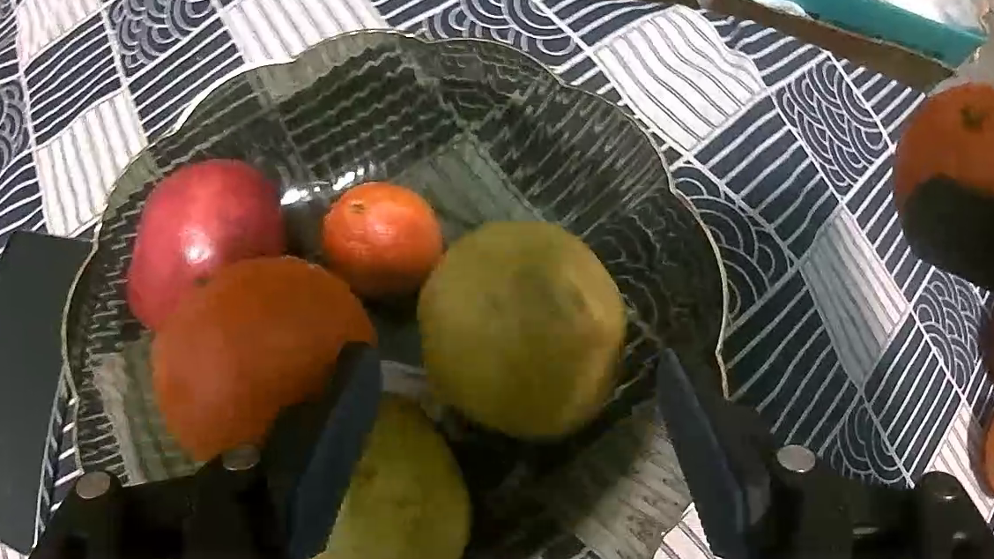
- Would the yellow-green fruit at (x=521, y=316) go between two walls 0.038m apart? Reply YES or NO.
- NO
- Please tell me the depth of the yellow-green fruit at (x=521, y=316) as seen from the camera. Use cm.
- 15.1cm
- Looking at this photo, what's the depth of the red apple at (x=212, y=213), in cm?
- 15.9cm
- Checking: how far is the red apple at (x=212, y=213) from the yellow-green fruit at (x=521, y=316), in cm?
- 10.6cm
